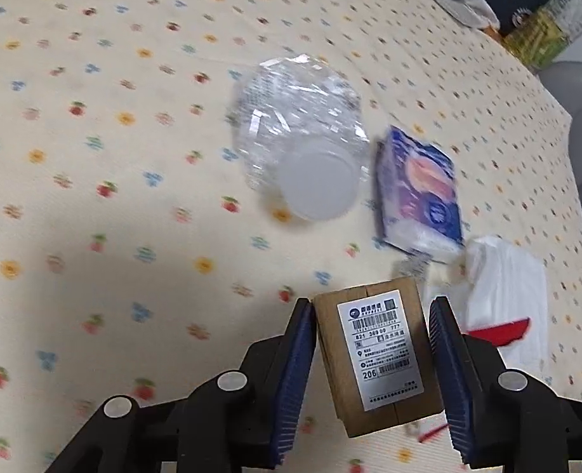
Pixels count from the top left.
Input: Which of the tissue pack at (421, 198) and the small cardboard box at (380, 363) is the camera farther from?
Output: The tissue pack is deeper.
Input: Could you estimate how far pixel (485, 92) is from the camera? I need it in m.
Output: Looks like 0.373 m.
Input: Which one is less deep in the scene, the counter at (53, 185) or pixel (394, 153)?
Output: The counter at (53, 185) is closer.
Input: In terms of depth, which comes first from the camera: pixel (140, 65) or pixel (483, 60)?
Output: Pixel (140, 65) is closer.
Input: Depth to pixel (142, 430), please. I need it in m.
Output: It's roughly 0.074 m from the lens.
